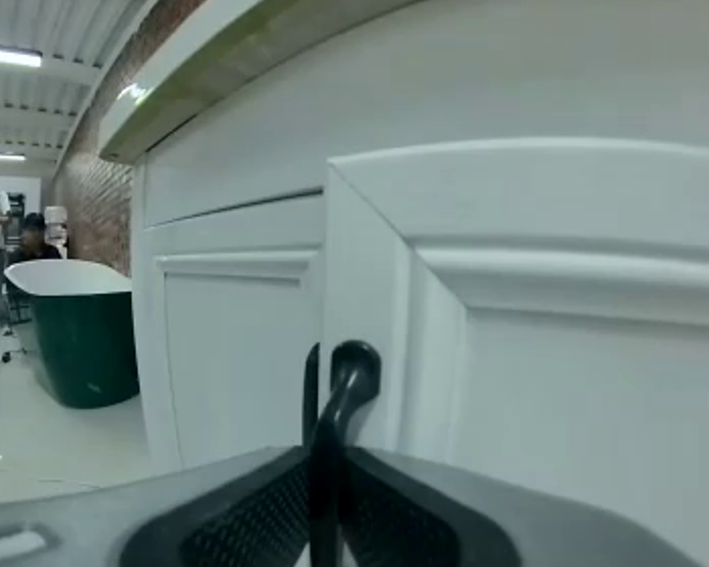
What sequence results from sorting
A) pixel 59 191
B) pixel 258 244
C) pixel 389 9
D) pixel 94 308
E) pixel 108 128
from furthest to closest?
1. pixel 59 191
2. pixel 94 308
3. pixel 108 128
4. pixel 258 244
5. pixel 389 9

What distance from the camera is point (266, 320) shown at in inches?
7.57

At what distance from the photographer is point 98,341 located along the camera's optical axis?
1054 mm

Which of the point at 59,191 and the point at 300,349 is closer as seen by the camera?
the point at 300,349

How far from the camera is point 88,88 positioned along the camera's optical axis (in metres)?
2.572

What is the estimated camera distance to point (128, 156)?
296mm

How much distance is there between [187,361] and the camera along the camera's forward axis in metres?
0.260

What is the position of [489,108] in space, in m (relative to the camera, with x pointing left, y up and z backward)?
(-0.055, 0.071, -0.110)

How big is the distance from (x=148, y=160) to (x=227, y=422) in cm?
29.3

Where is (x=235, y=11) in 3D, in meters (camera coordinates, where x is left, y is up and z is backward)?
(0.063, 0.152, -0.130)

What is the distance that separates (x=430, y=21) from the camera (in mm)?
117

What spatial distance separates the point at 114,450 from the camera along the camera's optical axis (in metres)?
0.787

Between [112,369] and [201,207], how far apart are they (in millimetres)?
1378

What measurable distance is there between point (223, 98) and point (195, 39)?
5.4 centimetres

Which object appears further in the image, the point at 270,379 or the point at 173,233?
the point at 173,233

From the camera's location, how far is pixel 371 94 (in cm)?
13.8

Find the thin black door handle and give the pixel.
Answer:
(339, 436)
